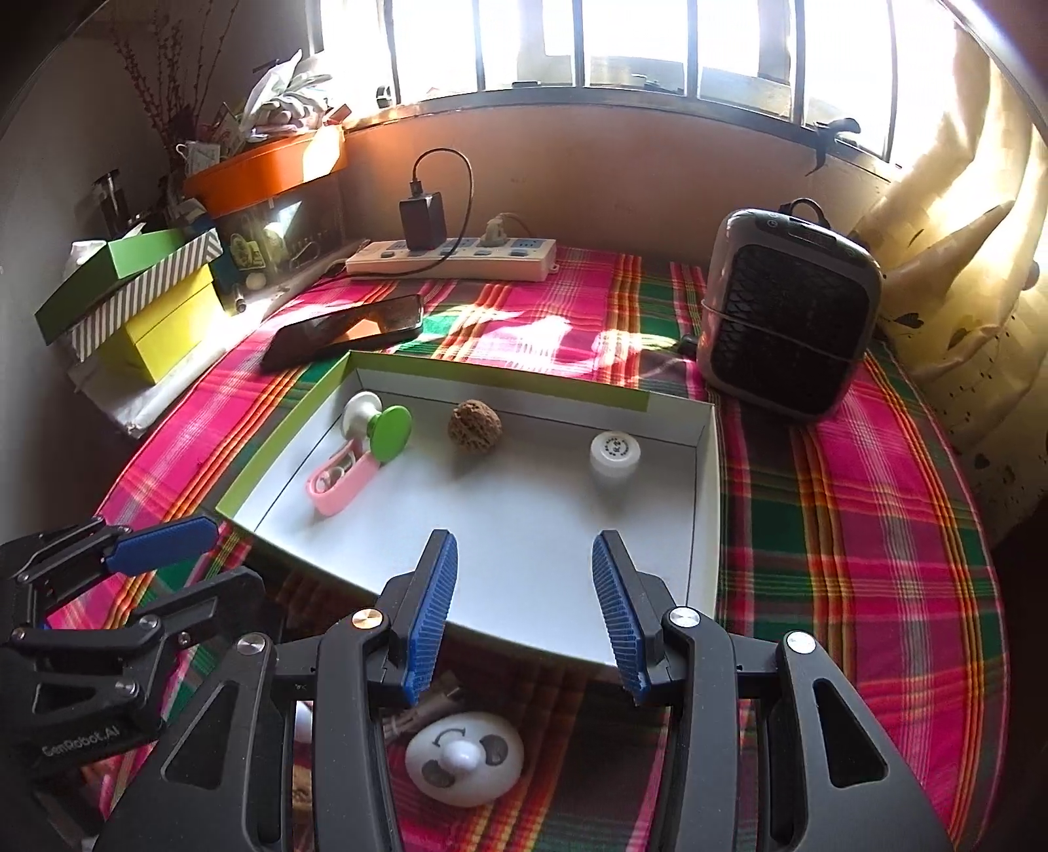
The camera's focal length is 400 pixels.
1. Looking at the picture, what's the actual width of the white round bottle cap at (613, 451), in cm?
I'd say 2.6 centimeters.
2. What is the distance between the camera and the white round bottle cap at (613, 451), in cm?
20.9 centimeters, roughly.
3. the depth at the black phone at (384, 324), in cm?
Maybe 33.7 centimeters.
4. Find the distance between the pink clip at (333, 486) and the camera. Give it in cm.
The camera is 20.2 centimeters from the pink clip at (333, 486).
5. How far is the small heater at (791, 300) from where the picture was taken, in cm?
Around 19.2 centimeters.
